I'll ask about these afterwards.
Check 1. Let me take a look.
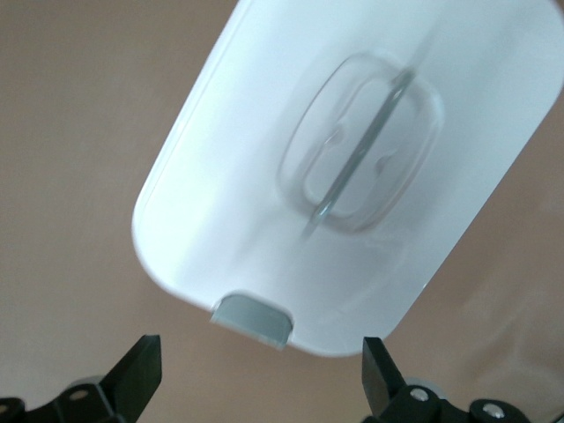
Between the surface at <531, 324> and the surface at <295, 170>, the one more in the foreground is the surface at <295, 170>.
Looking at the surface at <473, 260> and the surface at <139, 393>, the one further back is the surface at <473, 260>.
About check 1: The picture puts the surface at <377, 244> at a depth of 28.6 centimetres.
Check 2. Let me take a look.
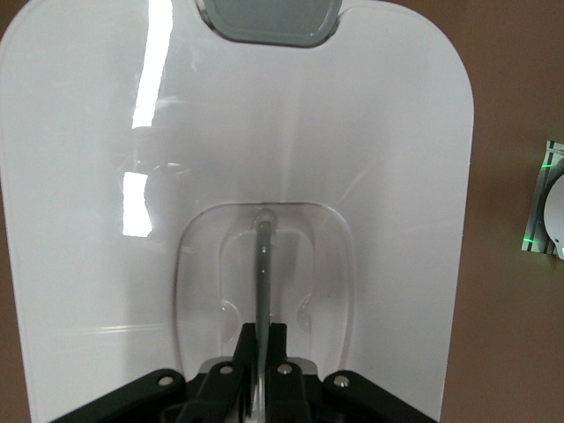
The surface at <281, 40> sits 19.5 centimetres from the camera.
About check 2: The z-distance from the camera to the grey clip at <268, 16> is 19.1 centimetres.
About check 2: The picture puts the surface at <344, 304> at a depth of 23.6 centimetres.
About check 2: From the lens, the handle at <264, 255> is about 20.6 centimetres away.
